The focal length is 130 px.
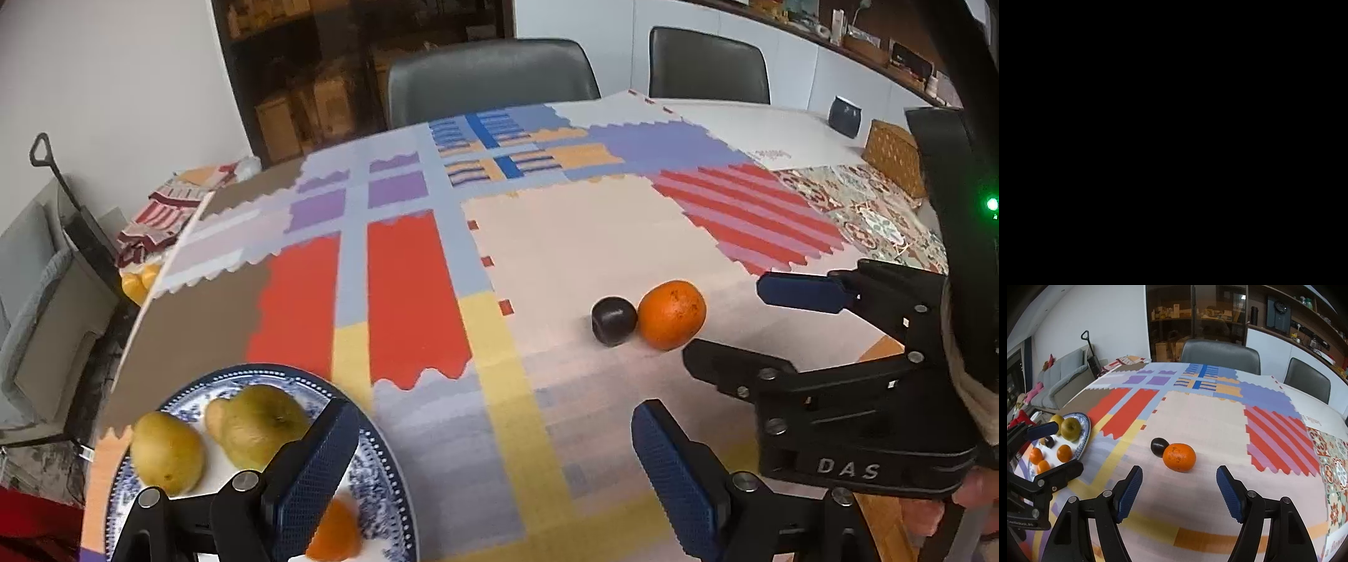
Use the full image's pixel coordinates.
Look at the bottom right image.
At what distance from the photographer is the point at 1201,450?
0.20m

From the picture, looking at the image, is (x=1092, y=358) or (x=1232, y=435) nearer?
(x=1232, y=435)

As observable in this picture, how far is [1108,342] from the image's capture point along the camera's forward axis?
130.7cm

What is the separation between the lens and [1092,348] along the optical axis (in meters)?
1.35

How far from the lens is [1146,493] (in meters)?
0.15

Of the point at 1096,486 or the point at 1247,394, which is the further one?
the point at 1247,394

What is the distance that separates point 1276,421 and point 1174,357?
1200mm

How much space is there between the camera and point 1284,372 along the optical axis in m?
0.73

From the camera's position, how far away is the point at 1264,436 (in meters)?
0.21

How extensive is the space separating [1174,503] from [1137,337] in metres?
1.71

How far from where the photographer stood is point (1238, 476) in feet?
0.54

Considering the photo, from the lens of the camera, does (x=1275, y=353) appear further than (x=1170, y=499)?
Yes

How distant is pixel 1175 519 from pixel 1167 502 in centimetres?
2.4

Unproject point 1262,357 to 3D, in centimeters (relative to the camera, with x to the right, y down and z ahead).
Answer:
(63.4, -57.2, 73.2)

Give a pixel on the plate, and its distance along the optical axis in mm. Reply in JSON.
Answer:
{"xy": [1085, 427], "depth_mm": 223}

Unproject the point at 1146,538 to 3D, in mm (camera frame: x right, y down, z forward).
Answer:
(-38, 122, 110)

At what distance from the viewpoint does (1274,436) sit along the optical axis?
21.3cm

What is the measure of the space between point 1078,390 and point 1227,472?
7.018ft
